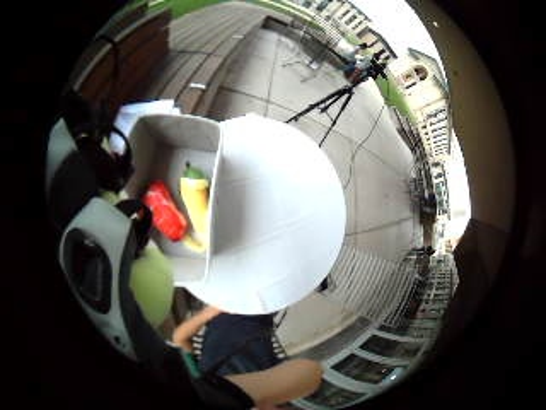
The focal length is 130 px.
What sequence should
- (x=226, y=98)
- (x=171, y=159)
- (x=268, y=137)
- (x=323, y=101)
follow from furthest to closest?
(x=226, y=98), (x=323, y=101), (x=268, y=137), (x=171, y=159)

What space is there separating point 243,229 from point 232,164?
0.221 meters

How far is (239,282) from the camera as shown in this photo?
39.3cm

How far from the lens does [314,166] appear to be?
0.534 m

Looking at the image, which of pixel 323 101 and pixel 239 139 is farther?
pixel 323 101

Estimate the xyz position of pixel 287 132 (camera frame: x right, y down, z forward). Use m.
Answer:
(0.041, -0.263, 0.485)

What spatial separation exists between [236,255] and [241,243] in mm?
45

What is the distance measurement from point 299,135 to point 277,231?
395 mm

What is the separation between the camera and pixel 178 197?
1.089 feet

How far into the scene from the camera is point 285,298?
1.471ft

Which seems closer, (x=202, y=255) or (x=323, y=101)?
(x=202, y=255)

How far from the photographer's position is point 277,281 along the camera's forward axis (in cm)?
44.4

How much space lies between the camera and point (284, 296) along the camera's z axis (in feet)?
1.464

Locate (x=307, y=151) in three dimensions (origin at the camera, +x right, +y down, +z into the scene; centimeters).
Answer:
(13.0, -19.6, 51.9)

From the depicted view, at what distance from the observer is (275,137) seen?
47.0cm

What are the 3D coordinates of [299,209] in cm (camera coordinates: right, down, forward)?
(8.7, 4.7, 50.1)

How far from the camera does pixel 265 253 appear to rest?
17.21 inches

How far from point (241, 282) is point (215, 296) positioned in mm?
113

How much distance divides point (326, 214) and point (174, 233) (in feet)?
1.867

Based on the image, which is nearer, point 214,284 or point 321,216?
point 214,284

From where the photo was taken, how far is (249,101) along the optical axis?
1366 millimetres

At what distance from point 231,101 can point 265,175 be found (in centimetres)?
144.0

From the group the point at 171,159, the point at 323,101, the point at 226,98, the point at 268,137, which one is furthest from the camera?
the point at 226,98
